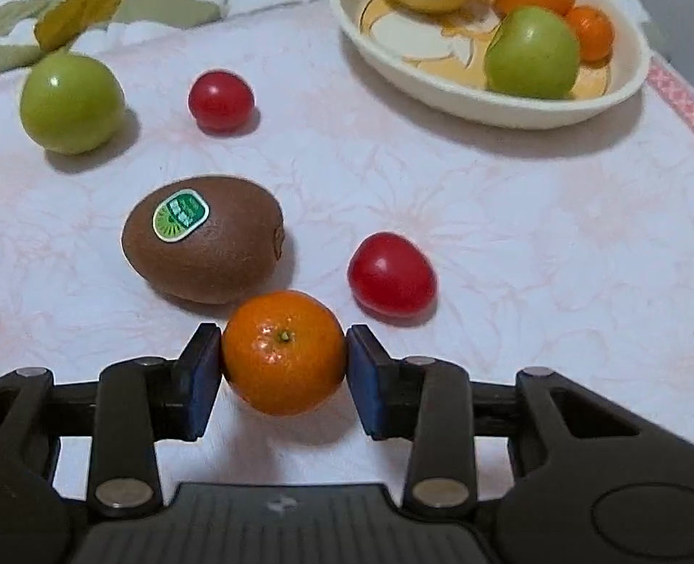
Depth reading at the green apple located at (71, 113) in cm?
around 22.5 cm

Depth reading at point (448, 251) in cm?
around 23.3 cm

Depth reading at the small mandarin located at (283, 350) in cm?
around 13.1 cm

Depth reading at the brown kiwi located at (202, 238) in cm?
around 18.4 cm

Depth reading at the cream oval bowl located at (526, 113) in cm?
around 23.9 cm

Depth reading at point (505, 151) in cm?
around 26.5 cm

